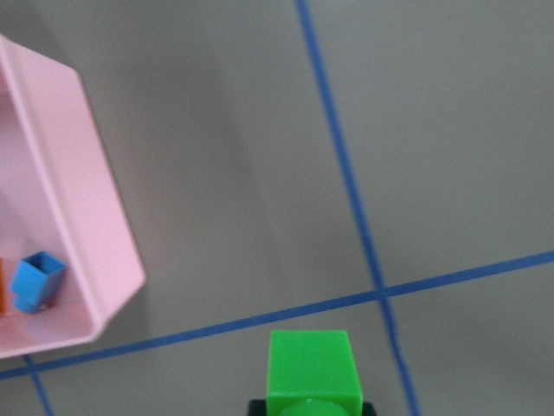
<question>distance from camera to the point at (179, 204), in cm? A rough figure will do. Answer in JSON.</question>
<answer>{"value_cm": 39}</answer>
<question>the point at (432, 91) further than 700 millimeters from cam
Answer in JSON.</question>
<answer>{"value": false}</answer>
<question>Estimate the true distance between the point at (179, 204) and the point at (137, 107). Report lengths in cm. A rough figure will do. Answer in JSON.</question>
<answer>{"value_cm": 10}</answer>
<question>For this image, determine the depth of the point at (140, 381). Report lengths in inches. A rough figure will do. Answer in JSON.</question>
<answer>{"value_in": 17}</answer>
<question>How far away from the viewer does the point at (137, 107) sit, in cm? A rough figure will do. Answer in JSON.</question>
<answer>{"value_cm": 38}</answer>
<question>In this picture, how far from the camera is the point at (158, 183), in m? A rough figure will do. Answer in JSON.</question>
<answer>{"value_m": 0.39}</answer>
